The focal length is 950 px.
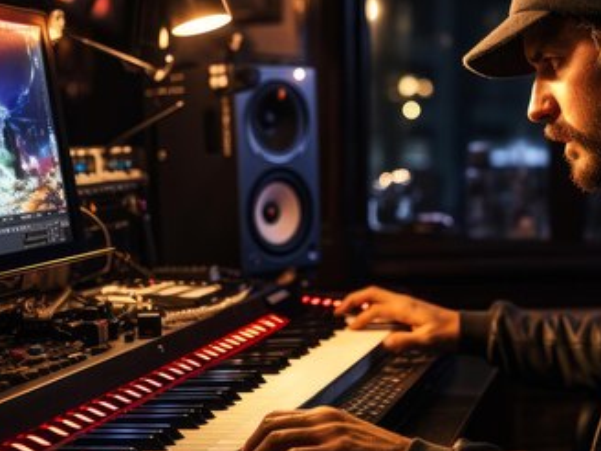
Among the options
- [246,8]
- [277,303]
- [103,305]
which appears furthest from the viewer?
[246,8]

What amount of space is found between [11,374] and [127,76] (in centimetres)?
187

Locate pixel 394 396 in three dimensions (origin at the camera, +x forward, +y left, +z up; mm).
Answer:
(1570, -157, -285)

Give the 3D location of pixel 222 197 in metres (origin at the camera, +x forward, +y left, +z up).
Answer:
(2.50, 0.20, 0.07)

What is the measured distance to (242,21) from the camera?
3359 mm

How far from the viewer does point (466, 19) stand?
65.3 feet

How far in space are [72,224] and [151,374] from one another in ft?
1.14

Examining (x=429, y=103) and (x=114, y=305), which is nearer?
(x=114, y=305)

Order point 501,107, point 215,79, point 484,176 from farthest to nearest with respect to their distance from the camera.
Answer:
point 501,107, point 484,176, point 215,79

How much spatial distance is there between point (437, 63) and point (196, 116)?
2103 cm

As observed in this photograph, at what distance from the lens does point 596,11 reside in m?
1.21

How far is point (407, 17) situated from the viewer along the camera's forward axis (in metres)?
20.6

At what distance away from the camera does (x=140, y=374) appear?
1400 mm

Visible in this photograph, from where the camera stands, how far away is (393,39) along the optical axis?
19.4 meters

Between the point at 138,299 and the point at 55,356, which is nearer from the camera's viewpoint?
the point at 55,356

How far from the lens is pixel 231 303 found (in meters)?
1.80

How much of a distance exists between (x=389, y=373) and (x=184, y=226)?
978 millimetres

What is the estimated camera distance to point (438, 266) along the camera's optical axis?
3.24m

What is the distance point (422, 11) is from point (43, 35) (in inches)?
761

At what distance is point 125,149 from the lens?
2313 millimetres

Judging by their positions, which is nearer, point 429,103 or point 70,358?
point 70,358

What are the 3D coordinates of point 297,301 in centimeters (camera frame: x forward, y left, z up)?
(208, 1, -17)

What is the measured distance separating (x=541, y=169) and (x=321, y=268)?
108 cm
